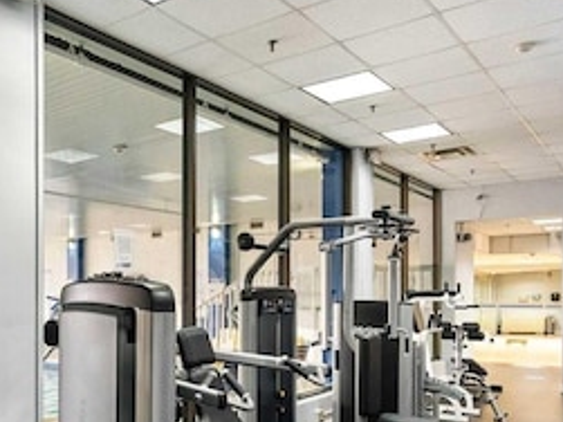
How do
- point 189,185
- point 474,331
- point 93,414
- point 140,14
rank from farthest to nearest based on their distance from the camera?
1. point 474,331
2. point 189,185
3. point 140,14
4. point 93,414

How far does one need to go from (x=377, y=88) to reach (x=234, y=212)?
639 centimetres

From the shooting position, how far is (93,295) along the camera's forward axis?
7.36 ft

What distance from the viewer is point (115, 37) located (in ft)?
13.7

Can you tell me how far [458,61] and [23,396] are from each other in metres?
3.88

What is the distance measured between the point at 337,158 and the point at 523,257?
51.8ft

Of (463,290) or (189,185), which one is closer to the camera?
(189,185)

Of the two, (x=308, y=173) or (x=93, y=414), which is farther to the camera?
(x=308, y=173)

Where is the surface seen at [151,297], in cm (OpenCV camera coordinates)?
(-45, 30, 203)

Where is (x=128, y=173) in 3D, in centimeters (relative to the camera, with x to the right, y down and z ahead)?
(-220, -52, 850)

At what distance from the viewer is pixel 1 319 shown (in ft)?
9.57

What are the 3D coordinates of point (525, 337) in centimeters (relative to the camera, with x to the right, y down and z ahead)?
(693, 397, 2020)

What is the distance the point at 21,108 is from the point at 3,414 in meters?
1.67

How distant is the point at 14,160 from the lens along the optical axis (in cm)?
312

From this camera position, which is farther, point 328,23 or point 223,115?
point 223,115

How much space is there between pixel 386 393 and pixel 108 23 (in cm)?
376

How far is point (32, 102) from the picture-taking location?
328cm

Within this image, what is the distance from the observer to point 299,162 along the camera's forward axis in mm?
7630

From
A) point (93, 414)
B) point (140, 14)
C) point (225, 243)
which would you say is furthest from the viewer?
point (225, 243)

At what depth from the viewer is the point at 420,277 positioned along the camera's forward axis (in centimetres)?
1060

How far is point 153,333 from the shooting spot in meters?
2.01

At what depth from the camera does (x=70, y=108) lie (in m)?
5.57

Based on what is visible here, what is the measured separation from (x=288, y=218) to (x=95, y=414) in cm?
402
